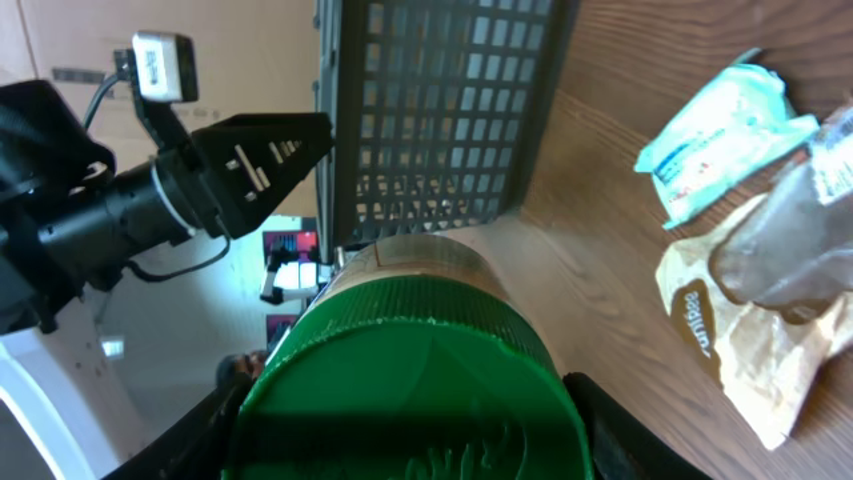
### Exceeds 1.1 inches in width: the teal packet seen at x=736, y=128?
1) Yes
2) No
1

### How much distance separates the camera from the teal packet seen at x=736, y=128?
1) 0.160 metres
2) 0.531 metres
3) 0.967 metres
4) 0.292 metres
4

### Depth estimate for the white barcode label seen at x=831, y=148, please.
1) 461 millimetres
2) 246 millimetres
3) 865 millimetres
2

